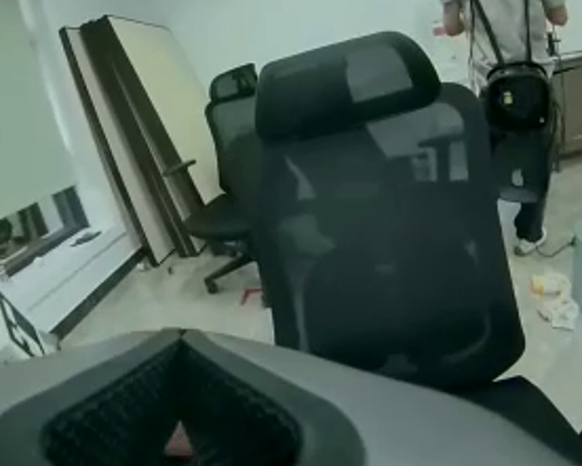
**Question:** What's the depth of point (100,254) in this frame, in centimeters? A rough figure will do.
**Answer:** 192 cm.

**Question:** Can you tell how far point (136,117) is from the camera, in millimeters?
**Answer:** 1850 mm.

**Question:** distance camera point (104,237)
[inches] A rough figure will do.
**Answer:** 77 in.

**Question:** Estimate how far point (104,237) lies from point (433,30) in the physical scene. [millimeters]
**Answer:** 2868 mm.

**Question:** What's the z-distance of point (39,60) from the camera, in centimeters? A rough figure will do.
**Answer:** 151 cm.

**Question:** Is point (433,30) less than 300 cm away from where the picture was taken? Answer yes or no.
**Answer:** Yes.

